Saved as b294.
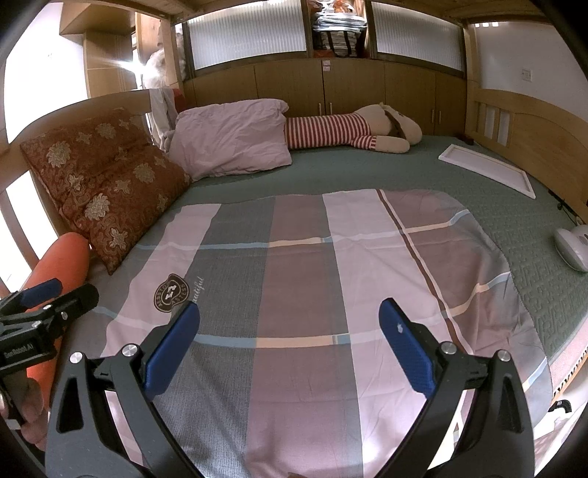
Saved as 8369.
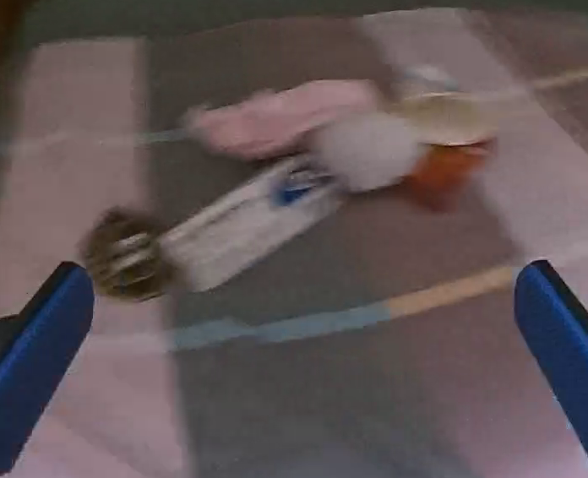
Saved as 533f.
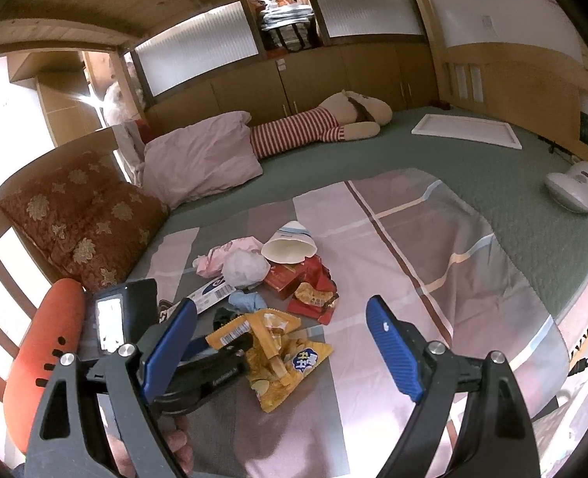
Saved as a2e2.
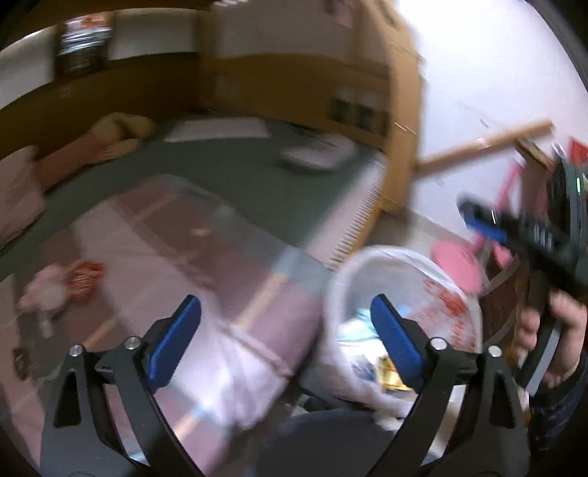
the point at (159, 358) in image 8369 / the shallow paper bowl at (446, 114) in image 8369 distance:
11.5 inches
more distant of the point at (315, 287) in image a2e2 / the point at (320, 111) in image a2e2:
The point at (320, 111) in image a2e2
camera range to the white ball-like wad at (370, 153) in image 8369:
14.4 inches
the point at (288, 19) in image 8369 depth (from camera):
23.7 inches
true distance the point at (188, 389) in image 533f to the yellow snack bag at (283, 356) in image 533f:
5.5 inches
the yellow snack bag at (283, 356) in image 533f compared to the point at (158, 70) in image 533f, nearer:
The yellow snack bag at (283, 356) in image 533f
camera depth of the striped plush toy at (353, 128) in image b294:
35.2 inches
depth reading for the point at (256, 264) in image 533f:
14.4 inches
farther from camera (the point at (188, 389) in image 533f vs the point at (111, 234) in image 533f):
The point at (111, 234) in image 533f
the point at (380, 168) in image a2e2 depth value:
34.7 inches
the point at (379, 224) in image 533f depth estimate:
17.9 inches
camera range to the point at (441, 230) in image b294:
16.0 inches
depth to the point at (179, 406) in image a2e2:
8.1 inches
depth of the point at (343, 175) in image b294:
26.5 inches
